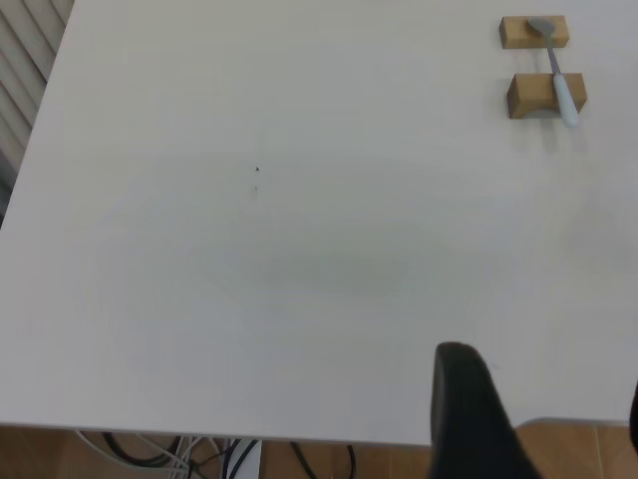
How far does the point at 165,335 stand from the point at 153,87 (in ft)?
0.82

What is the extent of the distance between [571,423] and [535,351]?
0.184 ft

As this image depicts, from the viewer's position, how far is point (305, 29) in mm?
615

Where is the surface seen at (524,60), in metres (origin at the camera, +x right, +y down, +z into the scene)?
(0.191, -0.179, 0.591)

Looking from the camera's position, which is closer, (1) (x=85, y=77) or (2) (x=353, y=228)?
(2) (x=353, y=228)

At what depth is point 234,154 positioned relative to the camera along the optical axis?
1.815ft

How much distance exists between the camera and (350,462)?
118.1 cm

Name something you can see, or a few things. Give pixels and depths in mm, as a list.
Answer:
- blue spoon (563,84): 534 mm

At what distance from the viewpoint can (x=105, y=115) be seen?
0.57 meters

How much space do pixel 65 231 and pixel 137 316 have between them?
4.13 inches

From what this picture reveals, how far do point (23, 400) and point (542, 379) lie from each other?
1.277 ft

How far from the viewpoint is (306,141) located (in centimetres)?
55.8

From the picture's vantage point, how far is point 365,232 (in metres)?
0.52

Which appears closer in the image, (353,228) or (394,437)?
(394,437)

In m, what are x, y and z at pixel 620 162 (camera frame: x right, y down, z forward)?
(0.258, -0.074, 0.540)

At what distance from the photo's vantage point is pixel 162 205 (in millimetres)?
533

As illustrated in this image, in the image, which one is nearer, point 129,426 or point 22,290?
point 129,426

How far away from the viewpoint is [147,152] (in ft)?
1.83
